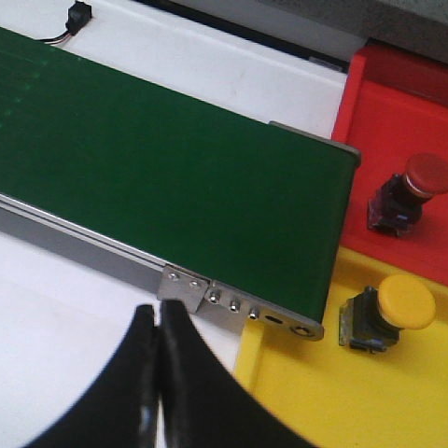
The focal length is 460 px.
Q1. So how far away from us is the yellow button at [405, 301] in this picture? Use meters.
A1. 0.310 meters

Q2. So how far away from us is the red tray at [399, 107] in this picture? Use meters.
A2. 0.498 meters

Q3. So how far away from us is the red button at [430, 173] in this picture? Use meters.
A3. 0.361 meters

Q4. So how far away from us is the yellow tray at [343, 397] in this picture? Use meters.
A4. 0.348 meters

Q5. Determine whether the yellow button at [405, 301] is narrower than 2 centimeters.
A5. no

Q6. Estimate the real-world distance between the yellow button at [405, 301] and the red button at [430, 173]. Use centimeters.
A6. 11.4 centimeters

